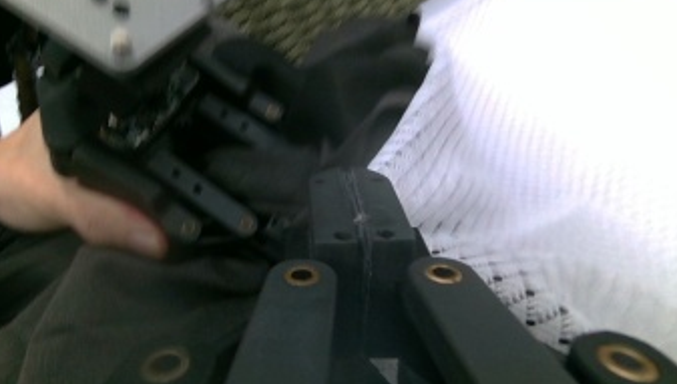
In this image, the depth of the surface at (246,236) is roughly 16.0 cm.
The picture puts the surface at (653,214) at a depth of 23.6 cm.
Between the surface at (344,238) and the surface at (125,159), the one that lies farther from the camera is the surface at (125,159).
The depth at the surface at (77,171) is 15.0 cm.
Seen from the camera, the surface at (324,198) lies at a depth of 9.7 cm.
